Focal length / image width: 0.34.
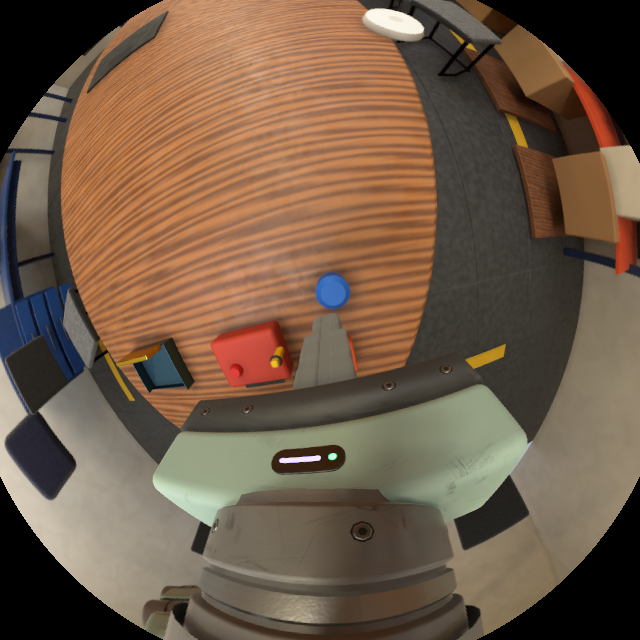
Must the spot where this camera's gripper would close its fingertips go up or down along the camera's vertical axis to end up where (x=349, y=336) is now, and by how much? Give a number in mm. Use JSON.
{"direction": "down", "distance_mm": 24}

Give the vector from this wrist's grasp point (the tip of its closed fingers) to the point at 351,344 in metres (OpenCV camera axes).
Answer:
(0.048, 0.037, 0.190)

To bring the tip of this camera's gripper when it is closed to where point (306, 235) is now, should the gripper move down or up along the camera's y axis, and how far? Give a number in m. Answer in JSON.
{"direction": "up", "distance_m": 0.152}

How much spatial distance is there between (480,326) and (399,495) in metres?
1.622

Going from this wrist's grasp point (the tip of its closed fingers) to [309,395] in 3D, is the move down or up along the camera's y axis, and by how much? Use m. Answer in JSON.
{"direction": "down", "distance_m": 0.020}

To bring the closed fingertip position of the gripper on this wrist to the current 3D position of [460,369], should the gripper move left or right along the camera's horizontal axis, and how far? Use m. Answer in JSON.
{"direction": "right", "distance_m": 0.039}

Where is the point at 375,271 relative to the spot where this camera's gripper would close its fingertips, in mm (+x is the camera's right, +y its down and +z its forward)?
(91, -93, 183)

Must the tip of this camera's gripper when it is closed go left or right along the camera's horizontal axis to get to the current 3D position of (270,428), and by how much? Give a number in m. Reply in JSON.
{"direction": "left", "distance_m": 0.023}

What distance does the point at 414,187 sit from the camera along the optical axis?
309 millimetres

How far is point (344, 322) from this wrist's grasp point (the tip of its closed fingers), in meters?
0.222

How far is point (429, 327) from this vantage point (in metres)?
1.230

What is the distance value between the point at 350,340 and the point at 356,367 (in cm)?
5.6

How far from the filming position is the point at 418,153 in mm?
283

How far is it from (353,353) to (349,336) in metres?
0.033

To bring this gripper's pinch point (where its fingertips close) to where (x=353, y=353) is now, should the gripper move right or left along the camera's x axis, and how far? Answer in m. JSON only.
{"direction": "right", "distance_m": 0.053}

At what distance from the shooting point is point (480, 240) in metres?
1.017

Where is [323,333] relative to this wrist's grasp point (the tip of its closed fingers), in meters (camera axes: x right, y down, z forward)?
(-0.005, 0.003, -0.039)

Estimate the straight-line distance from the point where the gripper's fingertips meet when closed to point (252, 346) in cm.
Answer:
22.6

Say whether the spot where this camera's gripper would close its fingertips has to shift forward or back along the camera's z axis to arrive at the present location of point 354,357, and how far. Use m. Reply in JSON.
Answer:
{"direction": "forward", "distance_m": 0.199}

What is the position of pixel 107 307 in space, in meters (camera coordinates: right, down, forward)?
(-0.627, -0.037, 0.412)
